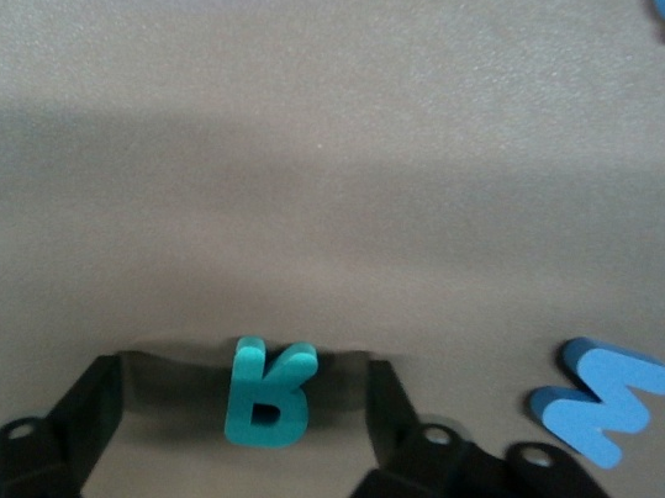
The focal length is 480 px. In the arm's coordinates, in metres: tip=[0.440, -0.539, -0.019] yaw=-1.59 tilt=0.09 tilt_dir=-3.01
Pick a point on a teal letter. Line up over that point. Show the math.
Teal letter: pixel (268, 408)
Going straight down, the gripper lands at: (244, 388)
Error right in the image: about 0.009 m
Error up in the image: about 0.002 m
Image right, in the arm's axes = (cos(yaw), sin(yaw)) = (cos(-1.59), sin(-1.59)) = (-0.019, -1.000)
Image up, in the arm's axes = (-sin(yaw), cos(yaw)) = (1.000, -0.019)
Move = error right * image right + error up * image up = 0.009 * (-0.019, -1.000) + 0.002 * (1.000, -0.019) = (0.002, -0.009) m
Target = tip + move = (0.440, -0.539) + (0.002, -0.009) = (0.442, -0.548) m
Length of the move = sqrt(0.002^2 + (-0.009)^2) = 0.009 m
Lined up already (within 0.02 m)? 0.009 < 0.02, so yes
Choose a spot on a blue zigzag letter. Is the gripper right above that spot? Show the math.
Blue zigzag letter: pixel (575, 417)
Going straight down, the gripper lands at: (244, 388)
Error right in the image: about 0.103 m
Error up in the image: about -0.001 m
Image right, in the arm's axes = (cos(yaw), sin(yaw)) = (cos(-1.59), sin(-1.59)) = (-0.019, -1.000)
Image up, in the arm's axes = (-sin(yaw), cos(yaw)) = (1.000, -0.019)
Move = error right * image right + error up * image up = 0.103 * (-0.019, -1.000) + (-0.001) * (1.000, -0.019) = (-0.003, -0.103) m
Target = tip + move = (0.440, -0.539) + (-0.003, -0.103) = (0.437, -0.642) m
Length of the move = sqrt((-0.003)^2 + (-0.103)^2) = 0.103 m
Lined up (within 0.02 m)? 0.103 >= 0.02, so no
